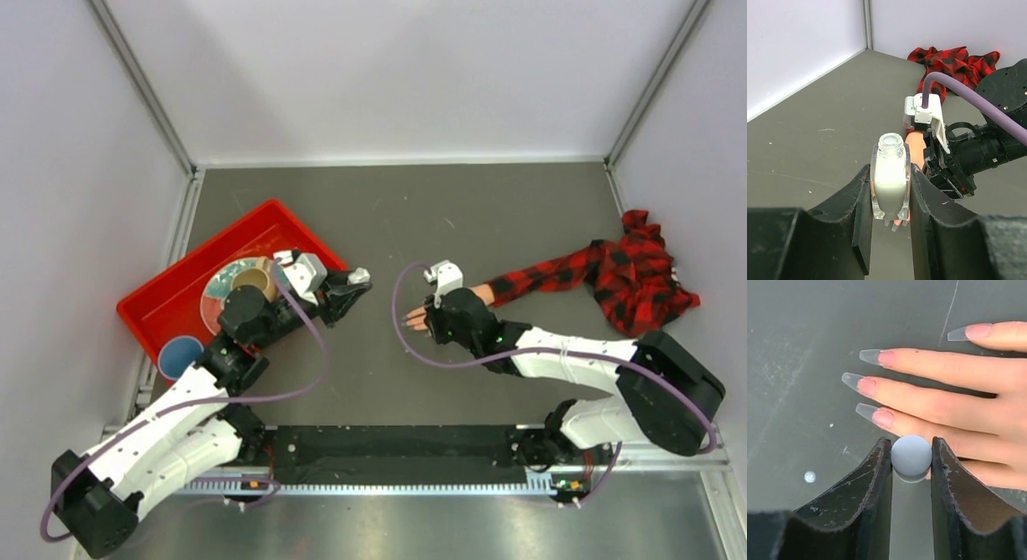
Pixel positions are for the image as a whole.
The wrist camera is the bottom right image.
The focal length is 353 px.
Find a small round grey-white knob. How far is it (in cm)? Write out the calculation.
Position in the image: (911, 455)
Opposite edges: (911, 435), (911, 481)
Apparent size = 481 − 435 = 46 px
True size ≈ 1.7 cm
Depth = focal length × true size / apparent size = 353 × 1.7 / 46 = 13.0 cm
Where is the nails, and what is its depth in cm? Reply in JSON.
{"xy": [866, 413], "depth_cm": 20.0}
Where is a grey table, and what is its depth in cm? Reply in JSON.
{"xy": [769, 287], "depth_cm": 21.5}
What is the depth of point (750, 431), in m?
0.208
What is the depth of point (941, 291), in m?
0.207
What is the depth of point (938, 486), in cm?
9.6
